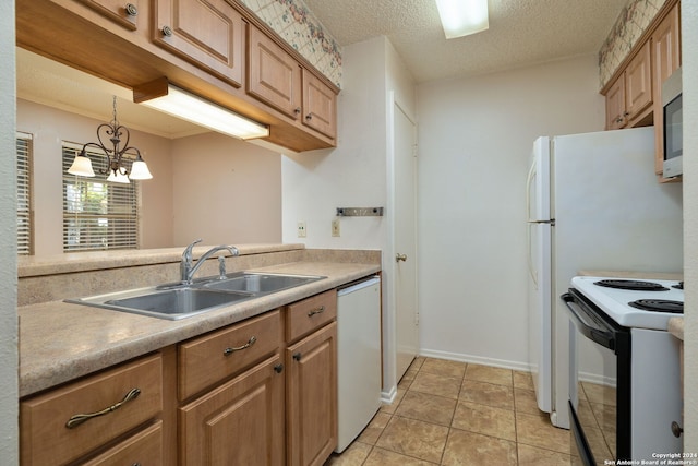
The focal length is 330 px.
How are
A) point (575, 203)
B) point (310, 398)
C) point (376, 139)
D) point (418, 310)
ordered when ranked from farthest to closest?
point (418, 310) > point (376, 139) > point (575, 203) > point (310, 398)

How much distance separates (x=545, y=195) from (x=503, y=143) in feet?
3.17

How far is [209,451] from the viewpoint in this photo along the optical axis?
896 millimetres

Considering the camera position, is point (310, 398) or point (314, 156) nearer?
point (310, 398)

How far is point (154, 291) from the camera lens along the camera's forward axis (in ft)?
4.26

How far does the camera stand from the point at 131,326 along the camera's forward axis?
82cm

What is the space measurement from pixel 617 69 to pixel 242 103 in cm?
228

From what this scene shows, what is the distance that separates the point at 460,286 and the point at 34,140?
441cm

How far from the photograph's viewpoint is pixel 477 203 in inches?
107

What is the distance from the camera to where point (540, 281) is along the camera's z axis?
73.0 inches

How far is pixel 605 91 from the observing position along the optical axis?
7.58ft

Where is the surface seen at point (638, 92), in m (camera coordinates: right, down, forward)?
(1.59, -0.77, 1.80)

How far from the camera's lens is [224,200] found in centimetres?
420

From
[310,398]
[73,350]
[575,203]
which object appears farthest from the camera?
[575,203]

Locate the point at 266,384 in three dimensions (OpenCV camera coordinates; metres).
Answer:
(-0.28, 0.52, 1.13)

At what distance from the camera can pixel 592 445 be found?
112 cm

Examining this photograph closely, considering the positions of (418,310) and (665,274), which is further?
(418,310)

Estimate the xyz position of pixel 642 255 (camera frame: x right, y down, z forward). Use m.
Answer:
(1.49, 0.12, 1.66)

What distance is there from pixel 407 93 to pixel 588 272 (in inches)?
71.8

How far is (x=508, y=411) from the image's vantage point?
1.99 meters

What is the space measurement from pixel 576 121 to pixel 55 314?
3.13 meters

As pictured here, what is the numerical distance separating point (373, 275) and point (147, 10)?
1.64 m

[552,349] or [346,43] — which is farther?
[346,43]
